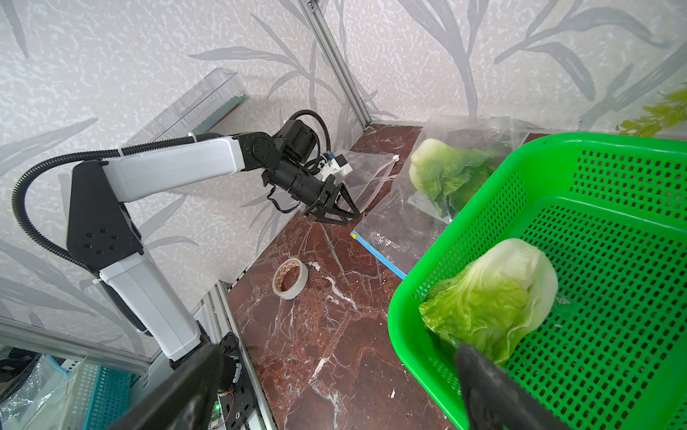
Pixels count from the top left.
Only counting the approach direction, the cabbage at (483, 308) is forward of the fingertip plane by 130 mm.
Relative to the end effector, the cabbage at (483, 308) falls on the right.
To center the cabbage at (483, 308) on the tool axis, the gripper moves 158 mm right and 110 mm down.
